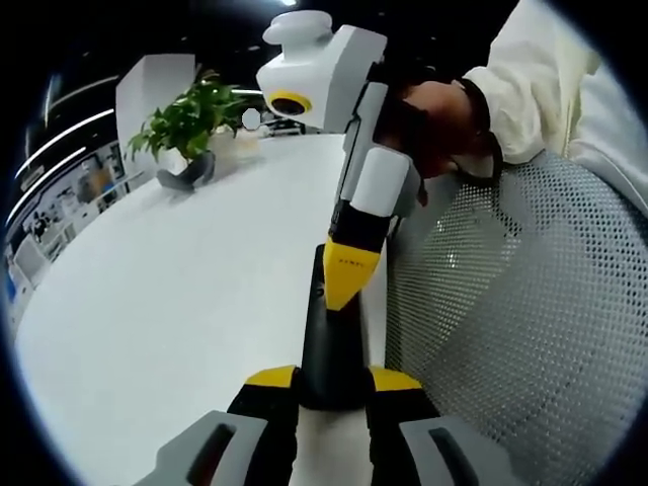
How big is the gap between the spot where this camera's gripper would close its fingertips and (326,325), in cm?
1.1

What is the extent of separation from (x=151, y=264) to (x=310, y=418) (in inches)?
10.77

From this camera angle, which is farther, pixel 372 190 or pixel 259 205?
pixel 259 205

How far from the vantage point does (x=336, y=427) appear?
95mm

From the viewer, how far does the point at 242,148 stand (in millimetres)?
584

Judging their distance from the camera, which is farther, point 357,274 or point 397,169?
point 357,274

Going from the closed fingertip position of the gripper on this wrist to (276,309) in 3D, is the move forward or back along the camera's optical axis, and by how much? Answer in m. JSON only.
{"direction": "forward", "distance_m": 0.042}

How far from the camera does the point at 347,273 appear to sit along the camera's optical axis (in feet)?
0.359

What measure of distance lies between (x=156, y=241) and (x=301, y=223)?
0.247m

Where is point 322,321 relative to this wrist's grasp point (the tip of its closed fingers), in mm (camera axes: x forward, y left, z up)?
(8, 6, 11)

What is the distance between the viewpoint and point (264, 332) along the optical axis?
0.148m

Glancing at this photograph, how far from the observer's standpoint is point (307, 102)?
0.103m

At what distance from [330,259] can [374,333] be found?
0.245 ft

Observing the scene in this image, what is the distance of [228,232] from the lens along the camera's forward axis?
26.4 cm

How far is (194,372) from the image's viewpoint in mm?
116

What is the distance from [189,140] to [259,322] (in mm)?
559

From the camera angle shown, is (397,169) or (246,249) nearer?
(397,169)

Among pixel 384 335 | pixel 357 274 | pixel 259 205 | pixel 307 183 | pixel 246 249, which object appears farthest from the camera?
pixel 307 183

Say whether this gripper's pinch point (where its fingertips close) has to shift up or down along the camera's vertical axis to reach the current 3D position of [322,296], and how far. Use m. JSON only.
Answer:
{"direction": "up", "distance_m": 0.025}

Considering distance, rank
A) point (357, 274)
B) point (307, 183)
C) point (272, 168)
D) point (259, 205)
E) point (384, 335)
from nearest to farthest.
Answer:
1. point (357, 274)
2. point (384, 335)
3. point (259, 205)
4. point (307, 183)
5. point (272, 168)

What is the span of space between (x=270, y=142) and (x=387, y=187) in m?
1.199

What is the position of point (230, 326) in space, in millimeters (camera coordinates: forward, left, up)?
(150, 84, -53)

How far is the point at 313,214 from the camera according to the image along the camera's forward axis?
0.294m

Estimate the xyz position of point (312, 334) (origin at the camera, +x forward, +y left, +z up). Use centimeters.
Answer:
(12.9, 1.5, -4.7)

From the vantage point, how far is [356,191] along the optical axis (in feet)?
0.290

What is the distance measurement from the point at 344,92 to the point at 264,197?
294mm

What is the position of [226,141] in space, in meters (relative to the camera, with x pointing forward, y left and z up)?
(0.479, 0.308, 0.335)
